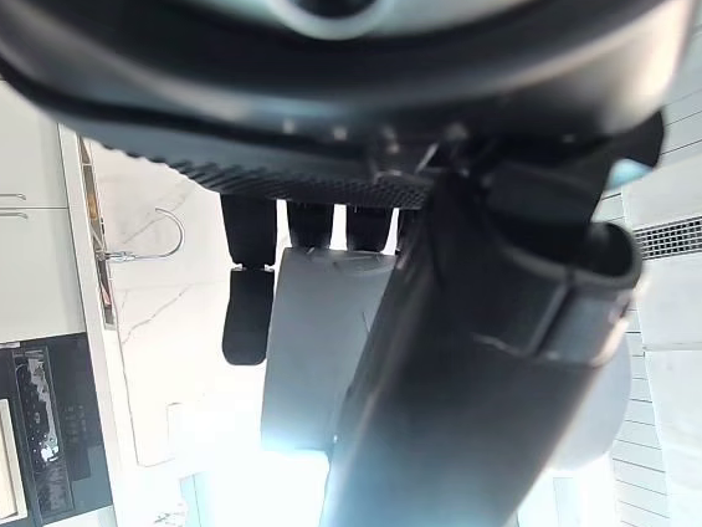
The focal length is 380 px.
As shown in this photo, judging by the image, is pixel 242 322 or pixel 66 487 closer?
pixel 242 322

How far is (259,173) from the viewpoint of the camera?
7.0cm

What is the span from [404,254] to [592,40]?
37 millimetres

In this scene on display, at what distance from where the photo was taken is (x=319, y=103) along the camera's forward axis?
0.05 meters

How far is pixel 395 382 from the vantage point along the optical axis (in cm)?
6.1

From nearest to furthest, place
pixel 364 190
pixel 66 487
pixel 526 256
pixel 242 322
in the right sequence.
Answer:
1. pixel 526 256
2. pixel 364 190
3. pixel 242 322
4. pixel 66 487

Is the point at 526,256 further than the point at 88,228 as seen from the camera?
No

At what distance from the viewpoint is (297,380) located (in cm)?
10.5

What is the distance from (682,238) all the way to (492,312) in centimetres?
155.9

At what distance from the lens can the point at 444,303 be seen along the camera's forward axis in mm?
56

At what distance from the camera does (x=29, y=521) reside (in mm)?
1165

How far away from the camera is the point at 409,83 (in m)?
0.05

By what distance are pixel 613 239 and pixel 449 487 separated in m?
0.05

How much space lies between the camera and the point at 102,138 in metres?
0.06

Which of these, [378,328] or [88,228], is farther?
[88,228]

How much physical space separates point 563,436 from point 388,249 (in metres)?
0.08

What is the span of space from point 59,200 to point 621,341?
5.479 ft

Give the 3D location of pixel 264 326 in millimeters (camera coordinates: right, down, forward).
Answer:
(-29, 22, 129)

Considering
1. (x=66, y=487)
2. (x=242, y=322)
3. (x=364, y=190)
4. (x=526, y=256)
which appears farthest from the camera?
(x=66, y=487)

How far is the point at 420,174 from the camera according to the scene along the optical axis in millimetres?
62

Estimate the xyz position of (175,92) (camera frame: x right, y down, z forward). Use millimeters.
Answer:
(-24, -23, 55)

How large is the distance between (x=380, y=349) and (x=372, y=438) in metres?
0.02

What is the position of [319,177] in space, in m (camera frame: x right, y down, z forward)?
(-0.005, -0.015, 0.066)
